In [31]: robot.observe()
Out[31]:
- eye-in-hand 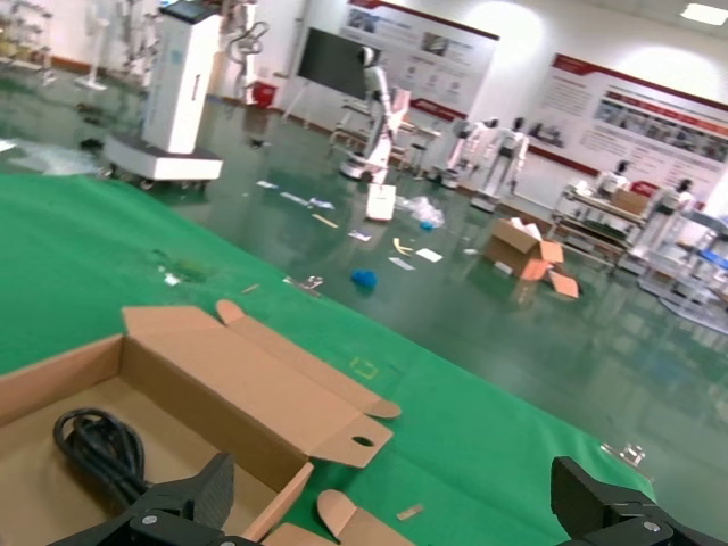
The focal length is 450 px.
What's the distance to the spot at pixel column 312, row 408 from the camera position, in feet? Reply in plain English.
The z-distance from the camera to the spot at pixel column 312, row 408 is 1.6 ft.

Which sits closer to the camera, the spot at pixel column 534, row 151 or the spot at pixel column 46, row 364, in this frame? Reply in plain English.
Between the spot at pixel column 534, row 151 and the spot at pixel column 46, row 364, the one more in the foreground is the spot at pixel column 46, row 364.

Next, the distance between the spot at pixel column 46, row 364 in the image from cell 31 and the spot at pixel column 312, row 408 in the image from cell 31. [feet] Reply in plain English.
distance from the spot at pixel column 46, row 364 in the image from cell 31 to the spot at pixel column 312, row 408 in the image from cell 31 is roughly 0.8 ft

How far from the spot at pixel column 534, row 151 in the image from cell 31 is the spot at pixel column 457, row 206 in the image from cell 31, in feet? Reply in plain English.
The straight-line distance between the spot at pixel column 457, row 206 in the image from cell 31 and the spot at pixel column 534, row 151 in the image from cell 31 is 4.1 ft.

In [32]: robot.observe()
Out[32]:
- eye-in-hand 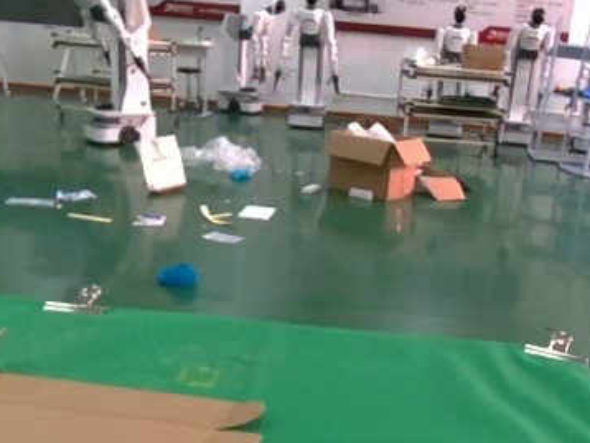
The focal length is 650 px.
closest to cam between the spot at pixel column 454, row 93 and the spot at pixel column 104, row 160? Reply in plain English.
Weighing the spot at pixel column 454, row 93 against the spot at pixel column 104, row 160 for camera distance, the nearer is the spot at pixel column 104, row 160.

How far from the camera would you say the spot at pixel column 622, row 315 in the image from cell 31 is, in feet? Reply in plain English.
The distance between the lens and the spot at pixel column 622, row 315 in the image from cell 31 is 14.8 ft.

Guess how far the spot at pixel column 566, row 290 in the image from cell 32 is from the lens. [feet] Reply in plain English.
Looking through the camera, the spot at pixel column 566, row 290 in the image from cell 32 is about 10.1 ft away.

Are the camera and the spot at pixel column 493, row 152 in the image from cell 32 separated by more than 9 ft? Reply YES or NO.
YES.

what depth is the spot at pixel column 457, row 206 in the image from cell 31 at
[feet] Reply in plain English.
Judging by eye, the spot at pixel column 457, row 206 in the image from cell 31 is 20.0 ft from the camera.

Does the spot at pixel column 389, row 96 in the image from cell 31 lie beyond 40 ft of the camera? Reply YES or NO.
NO.

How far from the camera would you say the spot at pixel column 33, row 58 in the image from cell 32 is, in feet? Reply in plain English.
In camera coordinates, the spot at pixel column 33, row 58 in the image from cell 32 has a depth of 22.3 ft.

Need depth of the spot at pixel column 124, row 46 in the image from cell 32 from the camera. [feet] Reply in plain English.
The distance between the lens and the spot at pixel column 124, row 46 in the image from cell 32 is 16.9 ft.

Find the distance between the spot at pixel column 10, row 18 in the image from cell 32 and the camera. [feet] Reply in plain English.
The photo places the spot at pixel column 10, row 18 in the image from cell 32 at a depth of 21.7 ft.

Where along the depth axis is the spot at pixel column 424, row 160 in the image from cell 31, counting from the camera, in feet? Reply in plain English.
The spot at pixel column 424, row 160 in the image from cell 31 is at a depth of 21.7 ft.

